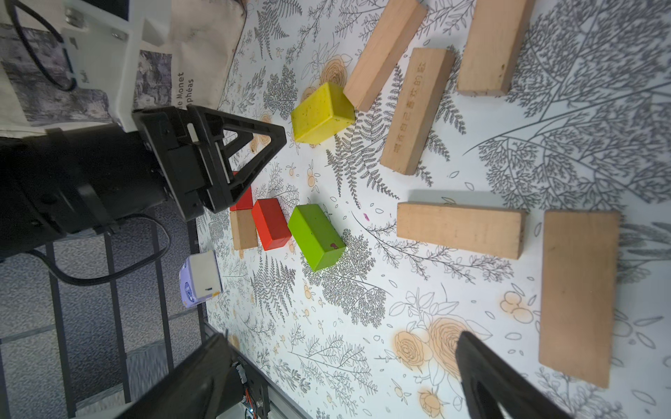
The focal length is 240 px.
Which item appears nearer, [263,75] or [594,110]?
[594,110]

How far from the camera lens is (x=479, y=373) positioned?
70 millimetres

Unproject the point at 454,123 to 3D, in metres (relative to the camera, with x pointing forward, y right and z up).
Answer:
(0.157, 0.077, 0.054)

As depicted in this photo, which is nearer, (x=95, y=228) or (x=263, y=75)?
(x=95, y=228)

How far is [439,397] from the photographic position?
18.1cm

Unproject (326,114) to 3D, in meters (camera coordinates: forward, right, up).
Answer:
(0.202, -0.010, 0.078)

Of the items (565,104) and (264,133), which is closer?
(565,104)

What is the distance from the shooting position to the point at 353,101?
0.656ft

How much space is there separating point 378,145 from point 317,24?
5.77 inches

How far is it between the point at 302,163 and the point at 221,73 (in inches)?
10.71

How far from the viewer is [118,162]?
150 millimetres

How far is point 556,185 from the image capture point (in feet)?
0.405

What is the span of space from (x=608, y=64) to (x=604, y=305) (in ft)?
0.338

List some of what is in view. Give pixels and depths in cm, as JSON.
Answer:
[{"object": "long tan block", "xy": [461, 230], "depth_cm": 14.6}]

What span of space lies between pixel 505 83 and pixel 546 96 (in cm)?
2.1

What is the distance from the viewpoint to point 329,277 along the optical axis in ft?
0.867

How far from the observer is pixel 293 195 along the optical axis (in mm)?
304

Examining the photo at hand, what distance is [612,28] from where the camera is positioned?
106 millimetres
